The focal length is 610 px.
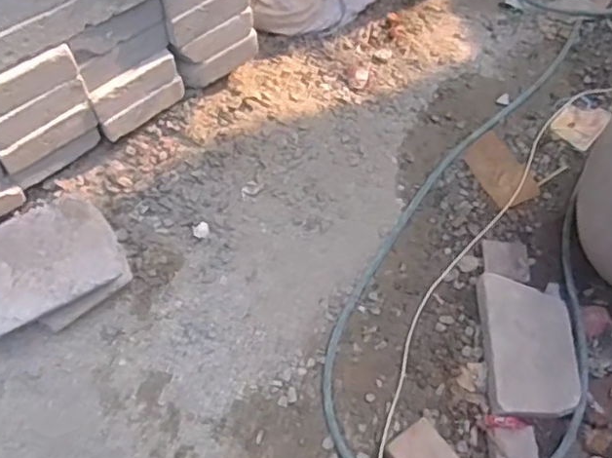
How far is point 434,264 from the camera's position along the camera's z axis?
1644 mm

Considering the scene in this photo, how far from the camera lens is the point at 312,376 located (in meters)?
1.448

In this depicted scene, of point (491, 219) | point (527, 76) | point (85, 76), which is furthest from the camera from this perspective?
point (527, 76)

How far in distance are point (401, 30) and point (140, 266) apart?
4.118 feet

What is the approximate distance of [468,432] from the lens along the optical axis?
1.438 meters

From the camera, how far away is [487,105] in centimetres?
196.8

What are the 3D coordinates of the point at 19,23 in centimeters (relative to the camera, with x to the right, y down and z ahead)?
(-48.4, -34.6, 103.0)

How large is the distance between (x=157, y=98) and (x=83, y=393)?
67.3 cm

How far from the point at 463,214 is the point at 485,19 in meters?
0.938

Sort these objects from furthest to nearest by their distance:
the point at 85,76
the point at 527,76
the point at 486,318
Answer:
1. the point at 527,76
2. the point at 486,318
3. the point at 85,76

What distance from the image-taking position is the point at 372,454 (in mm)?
1384

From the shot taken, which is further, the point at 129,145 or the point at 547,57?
the point at 547,57

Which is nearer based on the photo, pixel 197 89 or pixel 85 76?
pixel 85 76

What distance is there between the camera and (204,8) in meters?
1.289

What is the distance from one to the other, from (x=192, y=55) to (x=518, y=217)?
100.3cm

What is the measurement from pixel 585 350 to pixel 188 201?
1.066m

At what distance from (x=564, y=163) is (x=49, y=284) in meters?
1.490

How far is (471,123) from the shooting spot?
191.2 centimetres

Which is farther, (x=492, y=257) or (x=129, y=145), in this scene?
(x=492, y=257)

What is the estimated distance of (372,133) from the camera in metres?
1.762

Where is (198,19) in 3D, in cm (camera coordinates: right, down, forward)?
(-22.9, -44.4, 130.3)

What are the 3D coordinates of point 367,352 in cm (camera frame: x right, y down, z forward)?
(15.2, 30.4, 149.4)

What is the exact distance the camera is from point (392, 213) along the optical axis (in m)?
1.673
